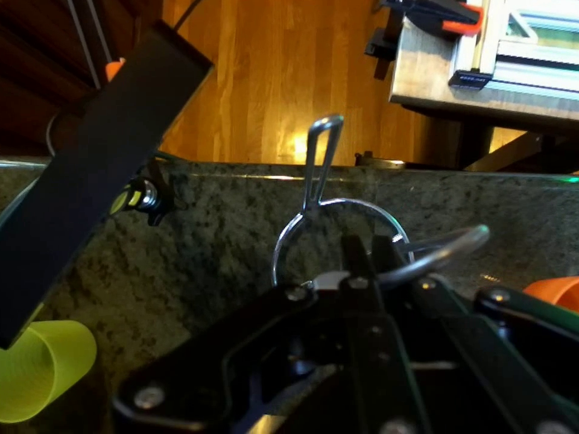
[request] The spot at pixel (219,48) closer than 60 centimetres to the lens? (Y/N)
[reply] N
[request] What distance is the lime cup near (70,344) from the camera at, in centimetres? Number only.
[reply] 37.8
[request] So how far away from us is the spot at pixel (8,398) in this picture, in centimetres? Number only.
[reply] 36.4
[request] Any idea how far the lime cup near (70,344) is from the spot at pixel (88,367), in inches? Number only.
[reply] 1.8
